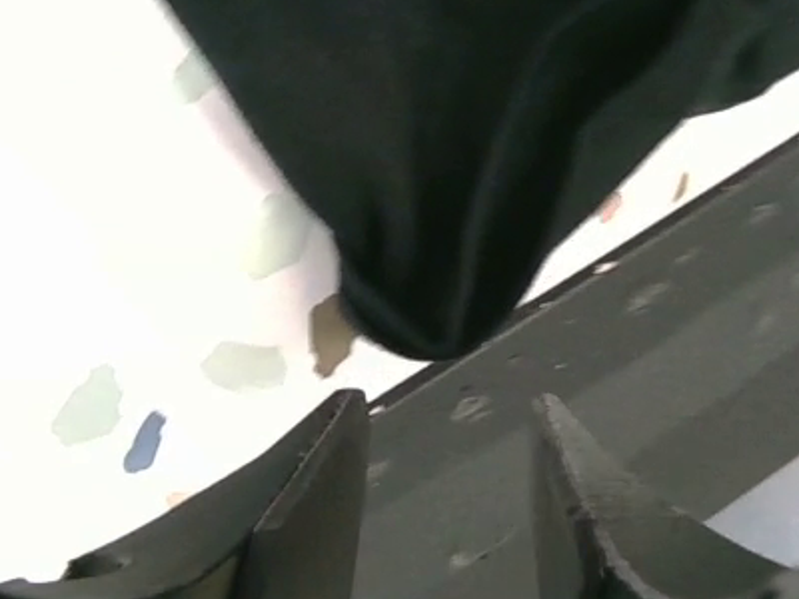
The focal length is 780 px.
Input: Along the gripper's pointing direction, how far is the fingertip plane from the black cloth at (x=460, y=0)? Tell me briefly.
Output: Still 0.057 metres.
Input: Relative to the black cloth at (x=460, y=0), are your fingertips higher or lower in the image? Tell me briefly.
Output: The fingertips are lower in the image.
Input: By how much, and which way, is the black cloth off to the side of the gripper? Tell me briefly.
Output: It's 0.003 metres to the right.
